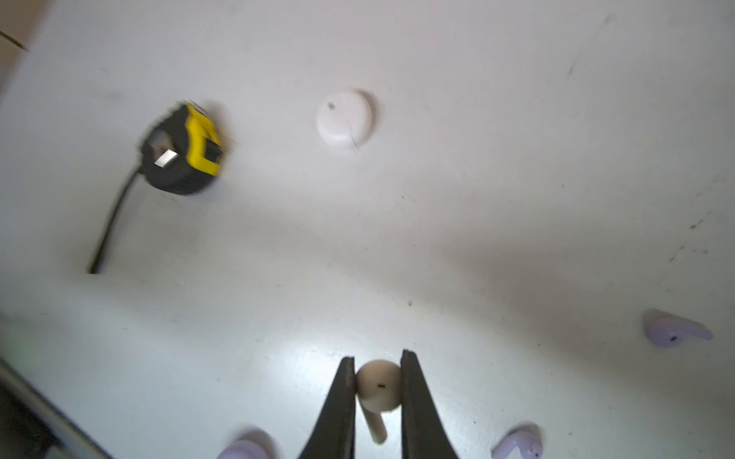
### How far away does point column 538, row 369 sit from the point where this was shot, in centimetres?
around 17.8 centimetres

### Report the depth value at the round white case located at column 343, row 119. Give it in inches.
around 8.6 inches

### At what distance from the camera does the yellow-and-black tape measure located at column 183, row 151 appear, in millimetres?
around 235 millimetres

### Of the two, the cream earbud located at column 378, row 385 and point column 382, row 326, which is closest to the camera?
the cream earbud located at column 378, row 385

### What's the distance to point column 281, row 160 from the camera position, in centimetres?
around 24.8 centimetres

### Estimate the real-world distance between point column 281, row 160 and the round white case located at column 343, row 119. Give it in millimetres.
around 75 millimetres

